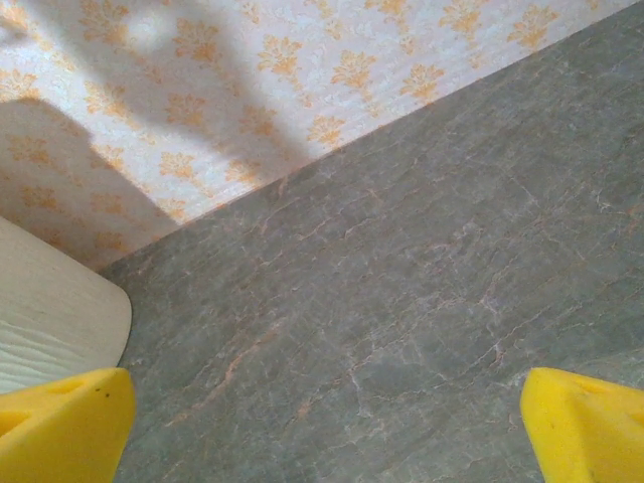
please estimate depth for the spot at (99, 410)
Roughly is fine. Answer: 0.08 metres
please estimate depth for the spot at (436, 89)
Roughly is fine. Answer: 0.53 metres
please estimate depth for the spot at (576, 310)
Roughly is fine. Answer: 0.33 metres
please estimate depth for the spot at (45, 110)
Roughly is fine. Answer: 0.48 metres
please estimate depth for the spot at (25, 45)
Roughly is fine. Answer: 0.43 metres
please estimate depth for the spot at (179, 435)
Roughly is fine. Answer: 0.45 metres
